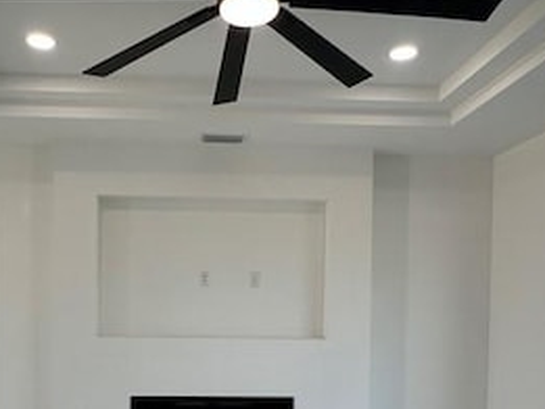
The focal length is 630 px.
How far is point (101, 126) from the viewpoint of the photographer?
4113 millimetres

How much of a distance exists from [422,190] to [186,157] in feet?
6.02

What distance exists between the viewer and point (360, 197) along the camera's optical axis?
4789mm

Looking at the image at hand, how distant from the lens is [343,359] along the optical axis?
4.61 m

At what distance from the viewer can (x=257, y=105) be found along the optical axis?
403 centimetres

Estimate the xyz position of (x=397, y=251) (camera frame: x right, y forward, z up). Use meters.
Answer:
(0.95, 5.00, -0.39)

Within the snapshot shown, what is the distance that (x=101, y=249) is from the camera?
470 cm

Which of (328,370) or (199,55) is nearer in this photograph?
(199,55)

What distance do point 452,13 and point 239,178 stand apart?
254cm

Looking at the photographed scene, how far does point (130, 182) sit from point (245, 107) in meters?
1.08

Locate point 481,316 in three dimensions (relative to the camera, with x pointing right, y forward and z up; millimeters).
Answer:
(1599, 5002, -887)

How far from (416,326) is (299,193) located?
54.4 inches

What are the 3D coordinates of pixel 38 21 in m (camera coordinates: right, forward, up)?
(-1.10, 3.04, 0.83)

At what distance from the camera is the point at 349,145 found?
4.71m

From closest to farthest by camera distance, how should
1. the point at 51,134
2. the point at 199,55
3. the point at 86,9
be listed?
the point at 86,9 < the point at 199,55 < the point at 51,134

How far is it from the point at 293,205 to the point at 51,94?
1.94 metres

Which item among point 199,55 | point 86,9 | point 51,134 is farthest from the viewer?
point 51,134

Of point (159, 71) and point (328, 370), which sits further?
point (328, 370)

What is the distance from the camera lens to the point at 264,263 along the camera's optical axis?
192 inches

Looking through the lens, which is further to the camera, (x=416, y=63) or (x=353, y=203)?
(x=353, y=203)

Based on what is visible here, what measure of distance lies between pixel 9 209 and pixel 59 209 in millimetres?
453

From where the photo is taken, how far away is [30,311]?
14.8ft

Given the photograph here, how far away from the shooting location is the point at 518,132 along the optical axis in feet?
14.6
